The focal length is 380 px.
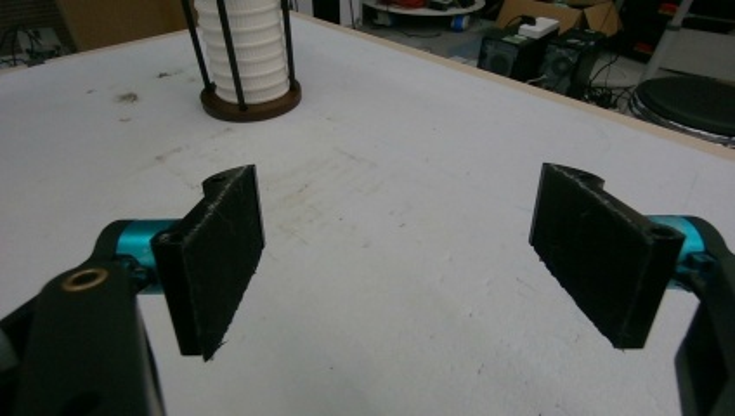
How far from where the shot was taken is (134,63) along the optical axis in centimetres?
49.5

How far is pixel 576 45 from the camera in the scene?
1.50 metres

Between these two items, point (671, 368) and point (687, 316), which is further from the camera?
point (687, 316)

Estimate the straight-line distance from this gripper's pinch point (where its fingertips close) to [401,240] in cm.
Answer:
14.8

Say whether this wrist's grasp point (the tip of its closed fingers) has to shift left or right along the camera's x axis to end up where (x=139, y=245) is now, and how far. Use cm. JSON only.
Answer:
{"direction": "left", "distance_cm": 5.8}

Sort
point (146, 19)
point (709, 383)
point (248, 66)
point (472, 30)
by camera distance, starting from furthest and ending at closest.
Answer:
1. point (472, 30)
2. point (146, 19)
3. point (248, 66)
4. point (709, 383)

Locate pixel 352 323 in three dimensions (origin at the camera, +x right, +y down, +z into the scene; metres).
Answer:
(-0.008, 0.064, 0.210)

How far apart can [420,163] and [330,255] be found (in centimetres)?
12.8

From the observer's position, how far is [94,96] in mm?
420

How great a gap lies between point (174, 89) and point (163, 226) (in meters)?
0.42

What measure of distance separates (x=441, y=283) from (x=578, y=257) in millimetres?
143

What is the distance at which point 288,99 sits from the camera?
15.68 inches

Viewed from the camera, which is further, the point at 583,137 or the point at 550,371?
the point at 583,137

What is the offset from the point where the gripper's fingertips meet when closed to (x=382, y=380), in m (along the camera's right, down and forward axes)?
(-0.001, 0.077, 0.074)

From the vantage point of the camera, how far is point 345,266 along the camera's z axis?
24.1 centimetres

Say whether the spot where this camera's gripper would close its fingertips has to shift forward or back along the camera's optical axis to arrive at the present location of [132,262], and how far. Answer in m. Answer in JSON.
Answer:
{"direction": "back", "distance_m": 0.033}

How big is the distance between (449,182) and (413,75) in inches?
8.87

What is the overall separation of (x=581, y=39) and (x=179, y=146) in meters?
1.76

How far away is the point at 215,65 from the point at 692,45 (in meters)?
1.77

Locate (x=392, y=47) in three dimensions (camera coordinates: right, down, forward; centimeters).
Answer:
(3.9, -24.0, 55.9)

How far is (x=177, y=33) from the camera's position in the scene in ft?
1.94

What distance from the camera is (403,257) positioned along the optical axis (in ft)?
0.81

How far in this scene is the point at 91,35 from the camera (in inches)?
48.92

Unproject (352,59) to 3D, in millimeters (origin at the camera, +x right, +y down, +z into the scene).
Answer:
(-19, -205, 518)

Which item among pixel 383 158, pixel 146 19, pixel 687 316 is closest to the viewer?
pixel 687 316

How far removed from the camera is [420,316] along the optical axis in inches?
8.42

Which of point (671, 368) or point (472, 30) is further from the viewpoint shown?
point (472, 30)
